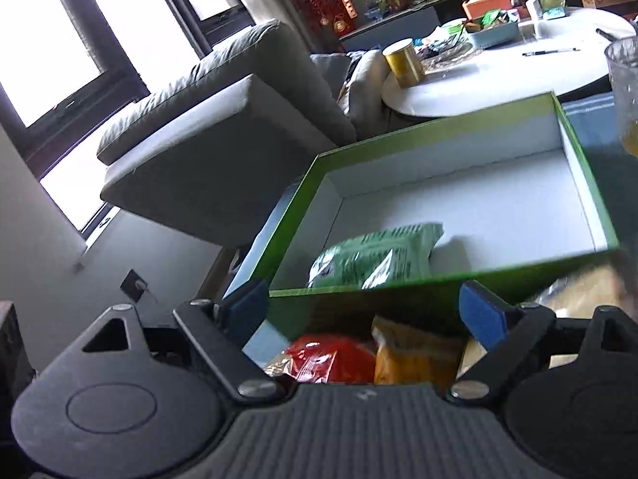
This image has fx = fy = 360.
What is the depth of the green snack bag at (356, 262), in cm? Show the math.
Real span ≈ 10.7 cm
Edges: (310, 271), (433, 248)
Apparent span = √((433 − 310)² + (271 − 248)²) = 125 px
Distance from the camera = focal length × real span / apparent span = 360 × 10.7 / 125 = 30.8 cm
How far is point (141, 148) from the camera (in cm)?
65.5
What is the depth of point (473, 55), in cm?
95.6
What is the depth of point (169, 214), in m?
0.835
